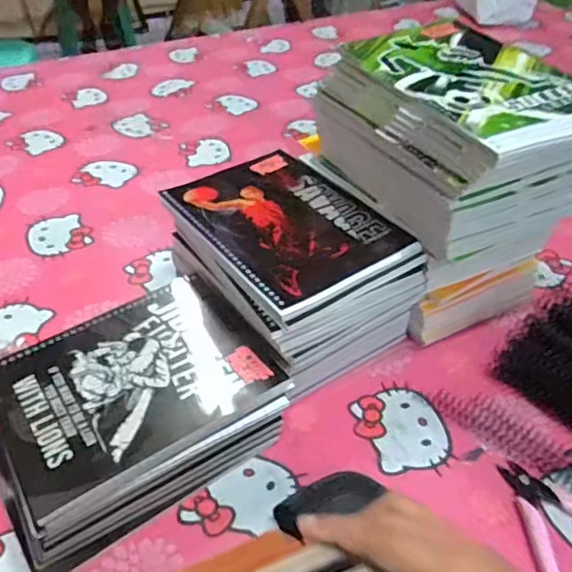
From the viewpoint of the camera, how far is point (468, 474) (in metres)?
0.468

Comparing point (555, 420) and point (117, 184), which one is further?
point (117, 184)

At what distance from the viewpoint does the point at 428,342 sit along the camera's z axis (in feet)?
1.839

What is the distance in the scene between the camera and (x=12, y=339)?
0.555 metres

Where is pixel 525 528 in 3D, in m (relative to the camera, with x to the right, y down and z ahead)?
(0.173, 0.176, 0.432)

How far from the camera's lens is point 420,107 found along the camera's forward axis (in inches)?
17.53

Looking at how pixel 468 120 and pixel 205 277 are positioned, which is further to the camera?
pixel 205 277

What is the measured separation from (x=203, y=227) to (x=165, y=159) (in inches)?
14.01

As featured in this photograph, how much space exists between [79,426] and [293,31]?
43.77 inches

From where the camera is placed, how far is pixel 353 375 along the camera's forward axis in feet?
1.730

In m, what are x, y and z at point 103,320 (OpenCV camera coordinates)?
(-0.153, 0.029, 0.476)

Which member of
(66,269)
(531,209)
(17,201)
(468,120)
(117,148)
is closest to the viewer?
(468,120)

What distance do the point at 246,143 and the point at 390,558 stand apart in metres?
0.676

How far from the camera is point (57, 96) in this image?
981mm

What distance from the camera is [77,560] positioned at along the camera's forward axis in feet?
1.293

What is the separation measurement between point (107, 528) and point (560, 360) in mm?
388

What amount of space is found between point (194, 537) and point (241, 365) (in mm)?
129

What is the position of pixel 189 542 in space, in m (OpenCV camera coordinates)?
(-0.071, 0.186, 0.418)

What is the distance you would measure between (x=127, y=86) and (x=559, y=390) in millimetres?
864

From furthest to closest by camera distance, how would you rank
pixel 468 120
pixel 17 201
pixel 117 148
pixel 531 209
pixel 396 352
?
pixel 117 148
pixel 17 201
pixel 396 352
pixel 531 209
pixel 468 120

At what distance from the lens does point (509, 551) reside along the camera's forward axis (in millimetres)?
422

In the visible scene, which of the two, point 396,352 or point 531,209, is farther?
point 396,352

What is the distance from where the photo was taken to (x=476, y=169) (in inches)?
16.04
